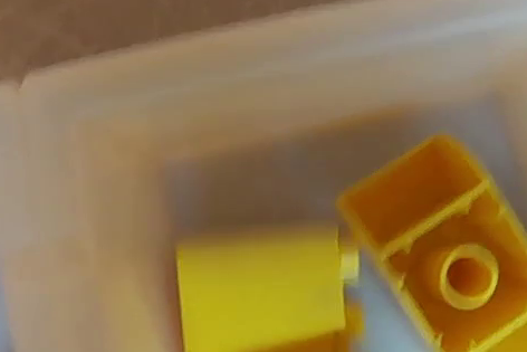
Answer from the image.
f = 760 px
Q: Suppose a calibration error shifted a marker from the yellow lego located at [431, 219] to the yellow brick located at [268, 291]. In which direction is the shift, right or left?
1: left 2: right
A: 1
Q: If the arm must stay on the far side of the yellow lego located at [431, 219] from the yellow brick located at [268, 291], which side of the yellow lego located at [431, 219] should it be on, right or left?
1: left 2: right
A: 2
